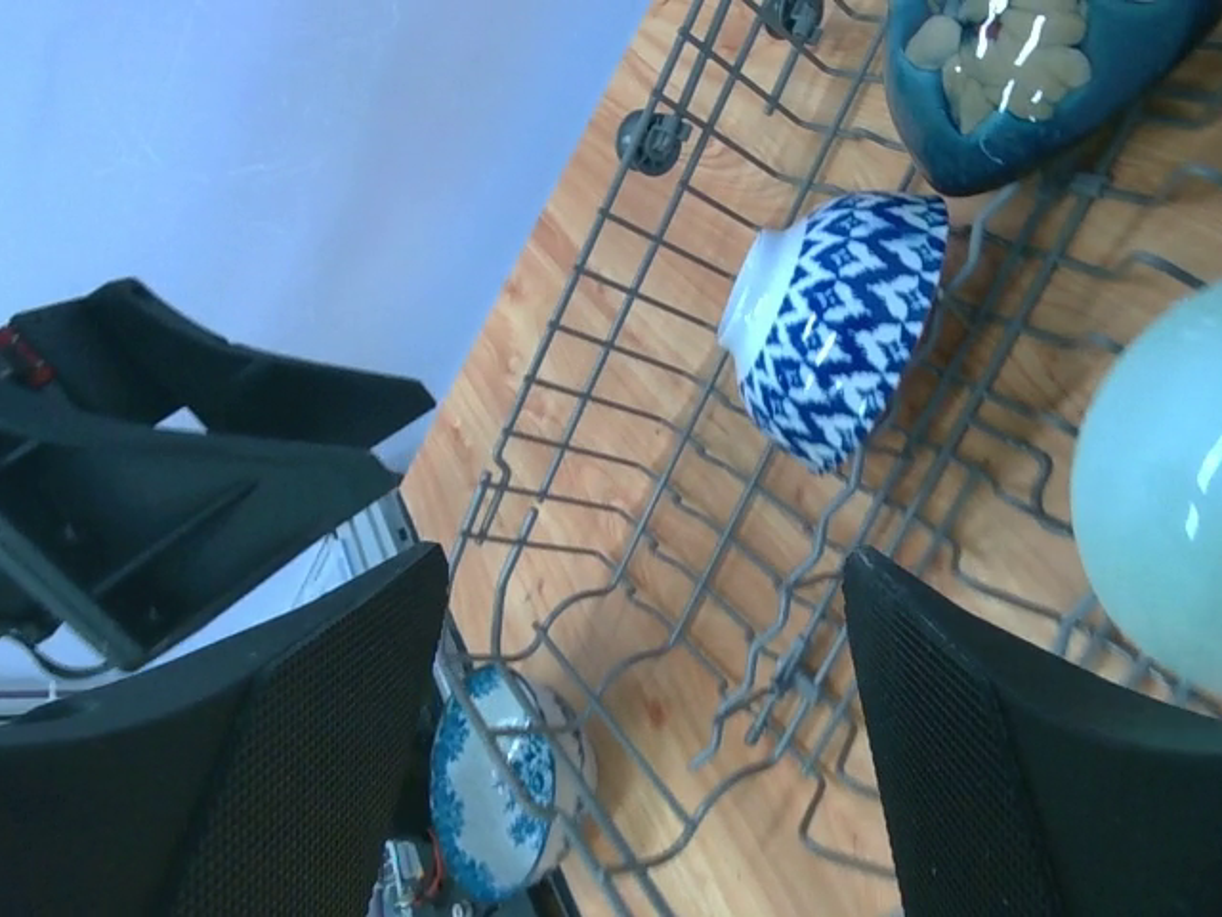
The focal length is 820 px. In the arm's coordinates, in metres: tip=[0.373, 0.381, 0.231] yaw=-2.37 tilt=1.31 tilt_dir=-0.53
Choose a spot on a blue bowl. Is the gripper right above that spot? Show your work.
Blue bowl: pixel (1140, 37)
Spot straight below the gripper: (1076, 648)
Error right in the image ≈ 0.074 m
Error up in the image ≈ 0.159 m
Image right, in the arm's axes = (cos(yaw), sin(yaw)) = (cos(-2.37), sin(-2.37)) = (-0.717, -0.697)
Image up, in the arm's axes = (-sin(yaw), cos(yaw)) = (0.697, -0.717)
Move = error right × image right + error up × image up = 0.074 × (-0.717, -0.697) + 0.159 × (0.697, -0.717) = (0.058, -0.166) m
Goal = tip + move = (0.373, 0.381) + (0.058, -0.166) = (0.431, 0.215) m
Length of the move = √(0.058² + (-0.166)²) = 0.176 m
Lined up (within 0.02 m)? 0.176 ≥ 0.02, so no
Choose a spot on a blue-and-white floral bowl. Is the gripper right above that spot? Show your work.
Blue-and-white floral bowl: pixel (833, 297)
Spot straight below the gripper: (1076, 648)
Error right in the image ≈ -0.027 m
Error up in the image ≈ 0.110 m
Image right, in the arm's axes = (cos(yaw), sin(yaw)) = (cos(-2.37), sin(-2.37)) = (-0.717, -0.697)
Image up, in the arm's axes = (-sin(yaw), cos(yaw)) = (0.697, -0.717)
Move = error right × image right + error up × image up = -0.027 × (-0.717, -0.697) + 0.110 × (0.697, -0.717) = (0.096, -0.060) m
Goal = tip + move = (0.373, 0.381) + (0.096, -0.060) = (0.469, 0.321) m
Length of the move = √(0.096² + (-0.060)²) = 0.113 m
Lined up (within 0.02 m)? 0.113 ≥ 0.02, so no
